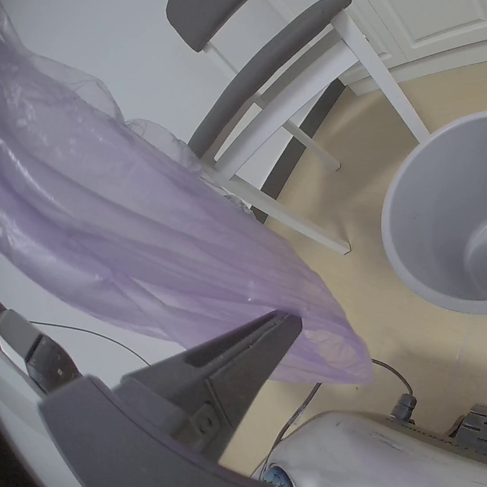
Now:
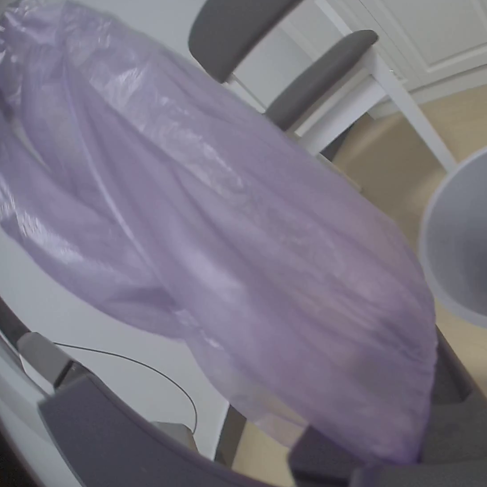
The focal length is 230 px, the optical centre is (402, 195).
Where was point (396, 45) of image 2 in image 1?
[381, 19]
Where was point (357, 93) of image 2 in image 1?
[327, 58]
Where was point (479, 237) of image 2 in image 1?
[451, 215]
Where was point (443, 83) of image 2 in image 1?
[428, 61]
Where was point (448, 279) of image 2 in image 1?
[412, 256]
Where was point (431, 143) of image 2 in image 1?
[405, 115]
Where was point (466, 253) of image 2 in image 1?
[436, 231]
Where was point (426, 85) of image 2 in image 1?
[410, 61]
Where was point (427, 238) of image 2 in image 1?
[391, 211]
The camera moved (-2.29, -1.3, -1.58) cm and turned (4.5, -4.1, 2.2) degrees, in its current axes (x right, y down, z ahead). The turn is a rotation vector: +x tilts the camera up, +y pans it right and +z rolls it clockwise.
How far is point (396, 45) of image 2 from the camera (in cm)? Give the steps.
Same point in image 1: (381, 19)
Lens distortion: too large to triangulate
Depth by eye ≈ 76.4 cm
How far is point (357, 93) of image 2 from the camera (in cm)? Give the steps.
Same point in image 1: (327, 58)
Lens distortion: too large to triangulate
Depth by eye ≈ 31.7 cm
